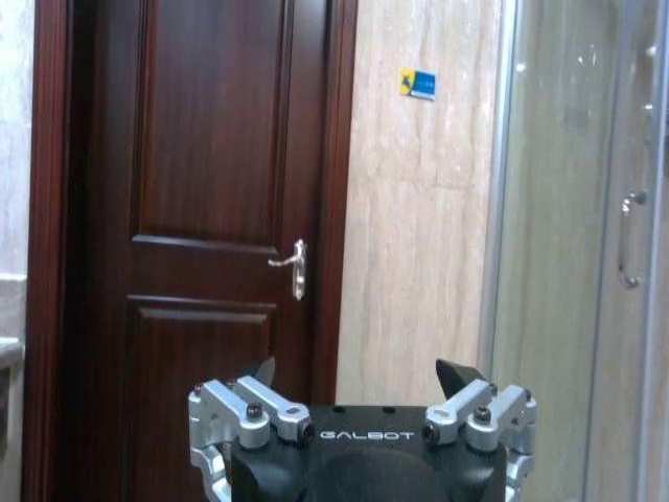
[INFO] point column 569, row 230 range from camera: 0.900 metres
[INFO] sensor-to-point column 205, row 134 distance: 1.046 metres
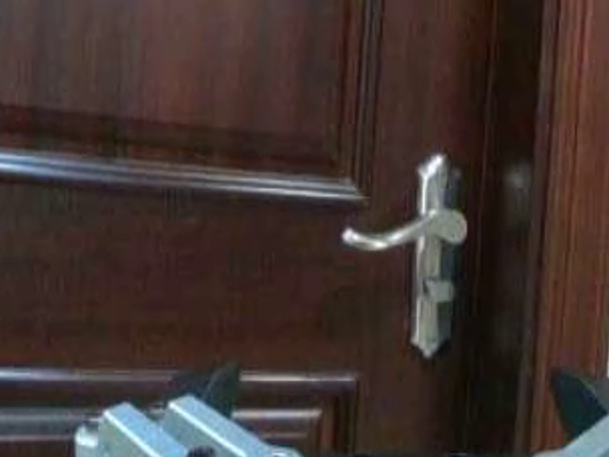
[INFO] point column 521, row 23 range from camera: 0.561 metres
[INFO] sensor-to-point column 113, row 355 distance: 0.585 metres
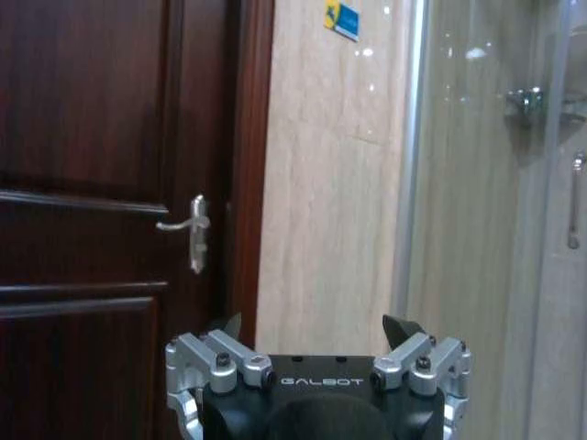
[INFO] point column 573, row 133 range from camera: 0.649 metres
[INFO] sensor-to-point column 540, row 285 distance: 0.675 metres
